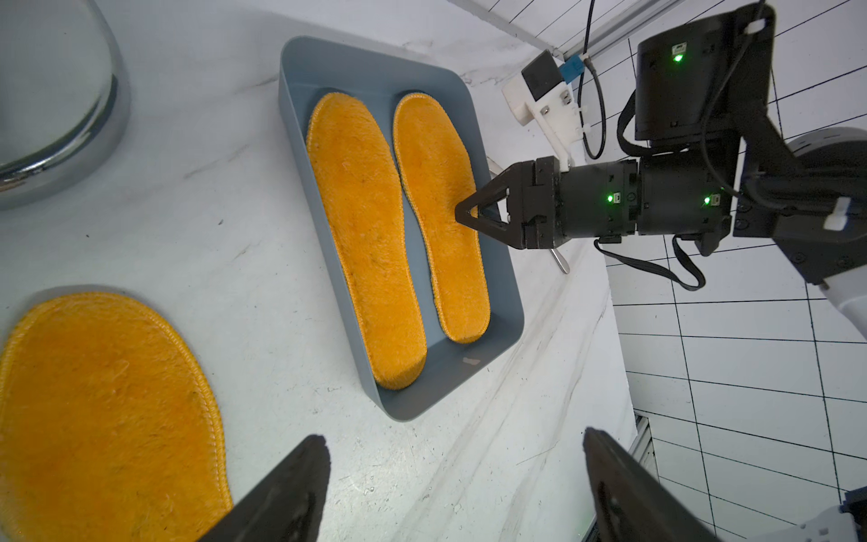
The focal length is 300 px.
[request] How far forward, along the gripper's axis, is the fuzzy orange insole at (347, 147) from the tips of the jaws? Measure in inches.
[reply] roughly 7.8 in
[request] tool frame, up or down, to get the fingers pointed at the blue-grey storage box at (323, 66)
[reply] up
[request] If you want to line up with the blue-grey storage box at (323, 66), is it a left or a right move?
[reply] left
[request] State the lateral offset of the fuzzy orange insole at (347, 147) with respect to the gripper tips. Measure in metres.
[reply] left by 0.078 m
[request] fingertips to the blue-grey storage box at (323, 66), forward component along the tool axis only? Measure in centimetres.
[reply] roughly 21.0 cm
